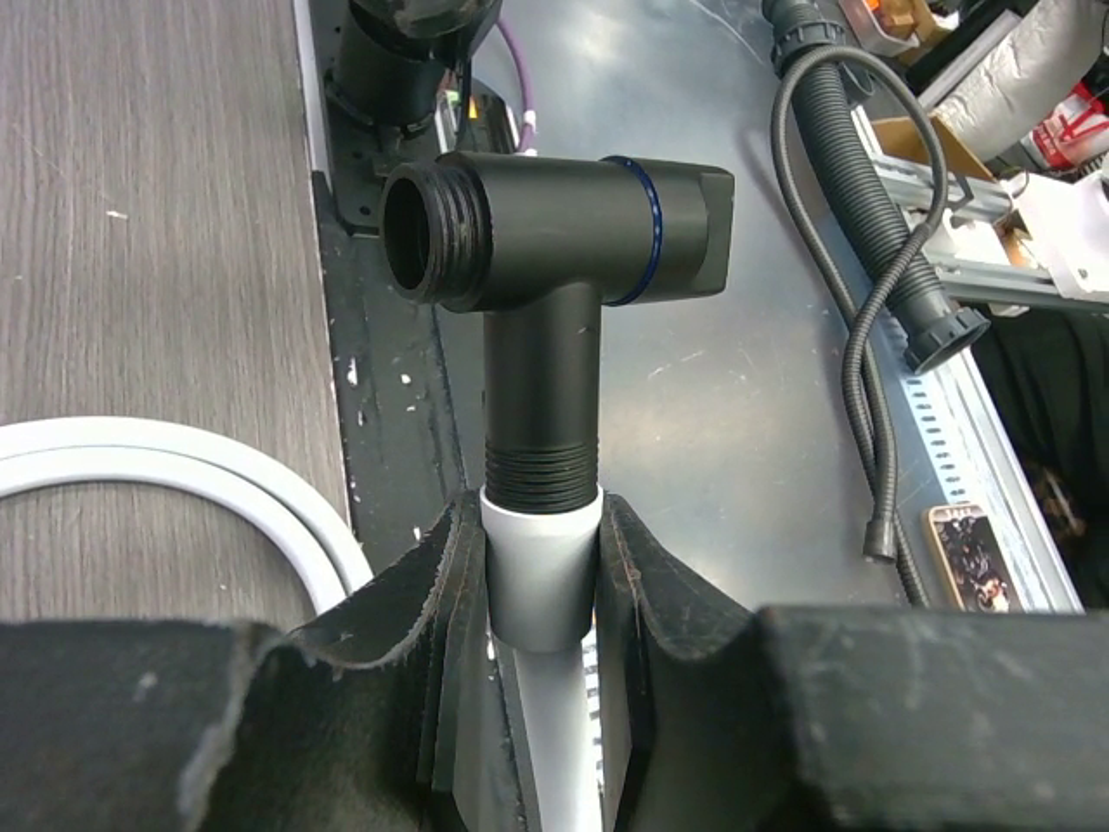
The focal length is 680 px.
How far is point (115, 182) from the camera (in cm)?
33.9
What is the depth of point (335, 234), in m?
0.38
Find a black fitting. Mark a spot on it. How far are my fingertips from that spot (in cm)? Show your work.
Where the fingertips would meet: at (540, 503), depth ≈ 14.9 cm
Black fitting: at (529, 241), depth ≈ 9.8 cm
Forward = object depth − fingertip depth = 9.8 − 14.9 = -5.1 cm
Right of the fingertips ≈ -0.1 cm
Down from the fingertips ≈ -4.4 cm
Straight-line distance = √(forward² + right² + down²) = √((-5.1)² + (-0.1)² + (-4.4)²) = 6.7 cm
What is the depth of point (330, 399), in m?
0.35
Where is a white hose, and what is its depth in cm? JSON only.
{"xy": [87, 449], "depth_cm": 28.1}
